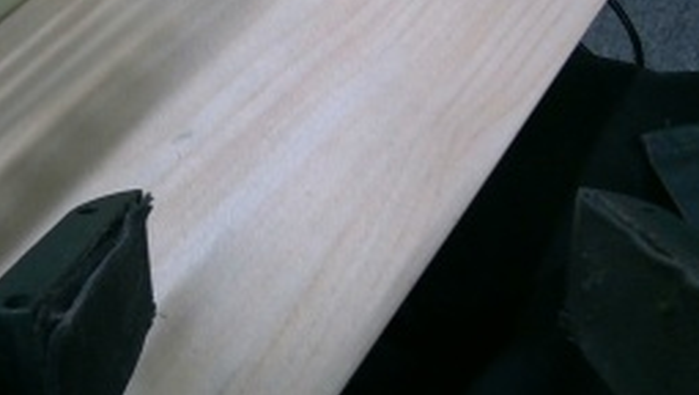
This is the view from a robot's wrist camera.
The actual distance between the spot at column 94, row 152 and the spot at column 297, row 371 is close to 6.3 centimeters.
In this image, the spot at column 456, row 209 is behind the spot at column 297, row 371 by roughly 2.0 centimeters.
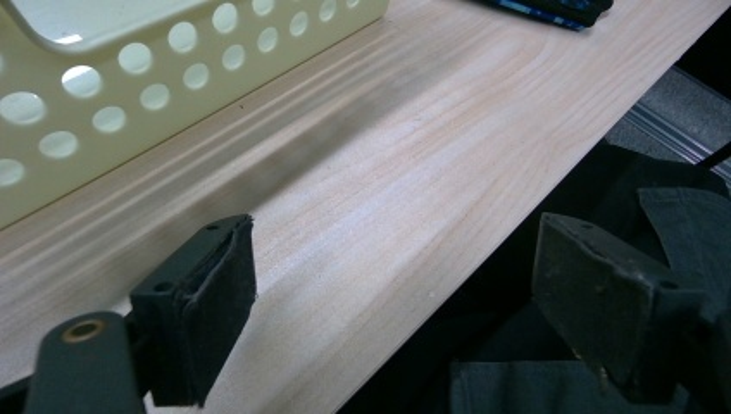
The actual distance between the spot at column 276, row 23 and the spot at column 169, row 64 is close to 4.1 centimeters.
In this image, the spot at column 690, row 232 is behind the spot at column 276, row 23 by roughly 10.7 centimeters.
